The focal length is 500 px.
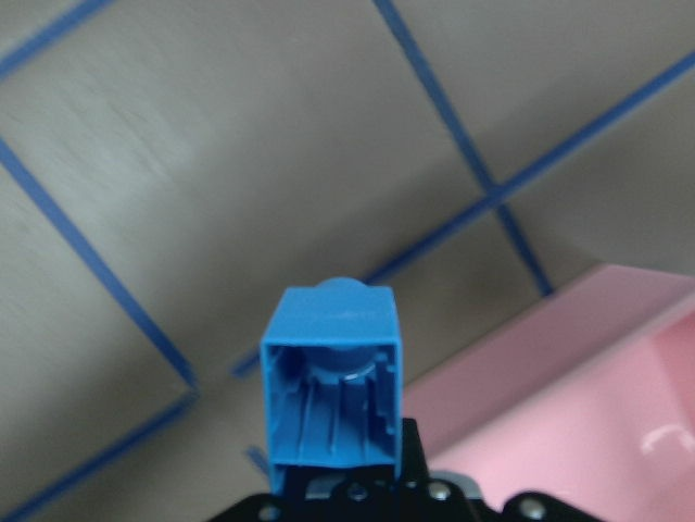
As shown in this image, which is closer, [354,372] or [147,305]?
[354,372]

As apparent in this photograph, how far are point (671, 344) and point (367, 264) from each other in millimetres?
226

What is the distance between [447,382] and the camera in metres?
0.339

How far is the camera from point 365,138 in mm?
327

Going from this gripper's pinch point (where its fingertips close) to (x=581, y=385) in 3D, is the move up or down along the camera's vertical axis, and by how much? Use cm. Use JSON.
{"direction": "down", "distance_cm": 3.5}

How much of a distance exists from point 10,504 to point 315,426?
32.9 cm

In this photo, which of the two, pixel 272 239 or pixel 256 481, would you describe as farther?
pixel 256 481

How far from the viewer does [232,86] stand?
0.310 metres

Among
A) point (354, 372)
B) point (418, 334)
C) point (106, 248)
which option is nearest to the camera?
point (354, 372)

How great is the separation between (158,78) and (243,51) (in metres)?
0.054

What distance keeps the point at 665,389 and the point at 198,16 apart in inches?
16.91

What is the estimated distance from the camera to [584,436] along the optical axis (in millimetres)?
389

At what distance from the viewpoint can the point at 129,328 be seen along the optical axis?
0.332 m

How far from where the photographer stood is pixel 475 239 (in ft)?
1.155

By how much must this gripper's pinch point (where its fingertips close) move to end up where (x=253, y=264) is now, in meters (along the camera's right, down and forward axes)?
(-0.077, -0.056, 0.174)

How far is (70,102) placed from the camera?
0.983 ft

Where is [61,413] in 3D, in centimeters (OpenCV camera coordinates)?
(-19.4, 10.1, 33.8)

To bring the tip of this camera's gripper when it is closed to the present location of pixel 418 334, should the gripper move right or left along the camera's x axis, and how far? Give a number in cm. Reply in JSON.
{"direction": "right", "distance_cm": 3.7}

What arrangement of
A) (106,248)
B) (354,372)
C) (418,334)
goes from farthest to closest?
(418,334) → (106,248) → (354,372)

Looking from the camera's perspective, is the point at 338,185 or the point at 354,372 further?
the point at 338,185

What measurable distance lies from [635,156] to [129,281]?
0.356m

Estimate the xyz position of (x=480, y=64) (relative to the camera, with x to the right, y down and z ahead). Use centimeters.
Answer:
(8.4, -12.8, 32.6)

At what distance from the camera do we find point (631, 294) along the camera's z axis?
31.1 centimetres

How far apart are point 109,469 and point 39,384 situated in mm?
76

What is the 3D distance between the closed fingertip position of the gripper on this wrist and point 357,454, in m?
0.033

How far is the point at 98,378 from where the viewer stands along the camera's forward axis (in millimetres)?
336

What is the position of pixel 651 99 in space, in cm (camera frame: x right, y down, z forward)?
(20.8, -11.3, 34.7)
